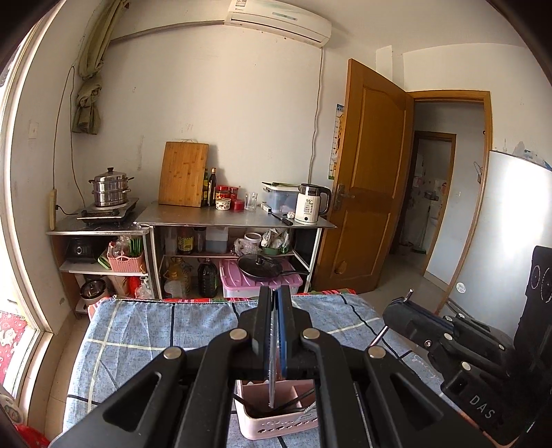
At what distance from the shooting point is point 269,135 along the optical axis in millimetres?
1437

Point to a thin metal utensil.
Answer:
(272,385)

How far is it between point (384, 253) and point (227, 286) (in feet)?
4.713

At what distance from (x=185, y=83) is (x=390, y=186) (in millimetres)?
1759

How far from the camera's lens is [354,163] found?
134.2cm

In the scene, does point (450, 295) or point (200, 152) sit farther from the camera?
point (200, 152)

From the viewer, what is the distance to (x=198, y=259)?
4.911 feet

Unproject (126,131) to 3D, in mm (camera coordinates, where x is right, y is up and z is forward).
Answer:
(-1017, 736, 1080)

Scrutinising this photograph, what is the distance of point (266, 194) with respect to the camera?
155.9 centimetres

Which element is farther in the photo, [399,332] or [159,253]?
[159,253]

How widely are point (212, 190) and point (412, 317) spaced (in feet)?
4.737

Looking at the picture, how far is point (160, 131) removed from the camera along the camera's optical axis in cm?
118.1

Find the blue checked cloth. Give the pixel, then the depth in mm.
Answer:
[145, 331], 380 mm

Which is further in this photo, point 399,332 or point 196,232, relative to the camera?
point 196,232

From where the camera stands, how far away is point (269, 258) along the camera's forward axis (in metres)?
1.443

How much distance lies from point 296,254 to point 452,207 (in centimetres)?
217.9

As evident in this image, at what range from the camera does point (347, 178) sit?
1.365m

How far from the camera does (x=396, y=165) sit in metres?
1.477

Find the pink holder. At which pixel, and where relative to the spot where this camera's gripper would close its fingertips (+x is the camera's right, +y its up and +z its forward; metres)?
(276,418), offset (0.004, -0.184, 0.055)

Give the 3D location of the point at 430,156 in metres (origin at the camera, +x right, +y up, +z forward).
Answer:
(2.570, 1.316, 2.577)
